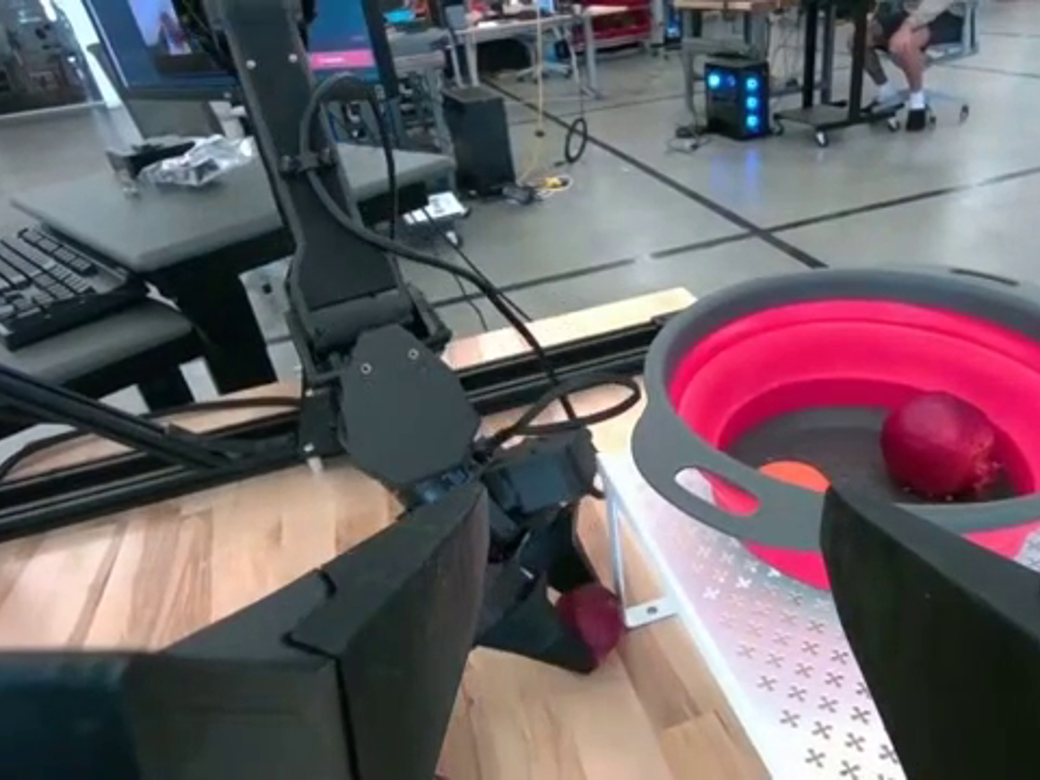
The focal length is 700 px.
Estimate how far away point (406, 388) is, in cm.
33.9
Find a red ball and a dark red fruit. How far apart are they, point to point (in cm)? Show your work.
Red ball: at (939, 430), depth ≈ 33.2 cm
Dark red fruit: at (586, 607), depth ≈ 44.2 cm
Offset in the image plane ≈ 20.6 cm
Depth offset = 44.2 - 33.2 = 11.0 cm
Total distance = √(offset in the image plane² + depth offset²) = √(20.6² + 11.0²) = 23.4 cm
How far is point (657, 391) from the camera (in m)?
0.298
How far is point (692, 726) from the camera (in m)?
0.404
